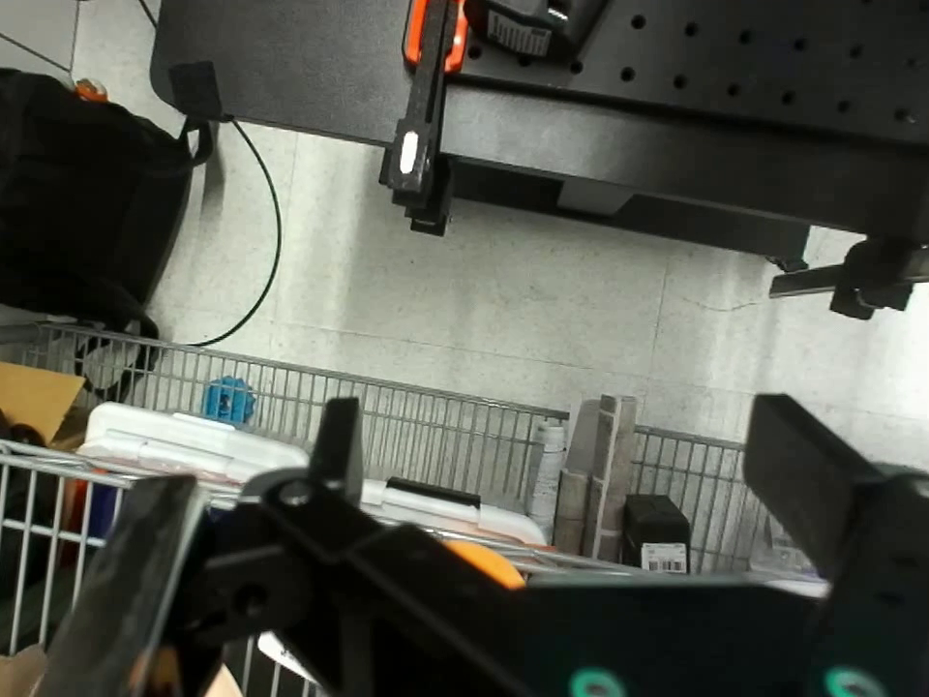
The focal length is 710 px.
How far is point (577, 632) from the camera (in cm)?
7.6
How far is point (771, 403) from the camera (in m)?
0.152
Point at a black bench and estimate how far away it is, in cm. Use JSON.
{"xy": [664, 145], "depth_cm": 35.3}
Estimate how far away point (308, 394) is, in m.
1.142
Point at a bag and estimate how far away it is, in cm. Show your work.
Position in the image: (55, 194)
Opposite edges: (4, 304), (68, 86)
Size in the image = sqrt((68 - 4)^2 + (304 - 86)^2) = 227 px
True size ≈ 28.2 cm
Depth = focal length * true size / size in the image = 710 * 28.2 / 227 = 88.2 cm
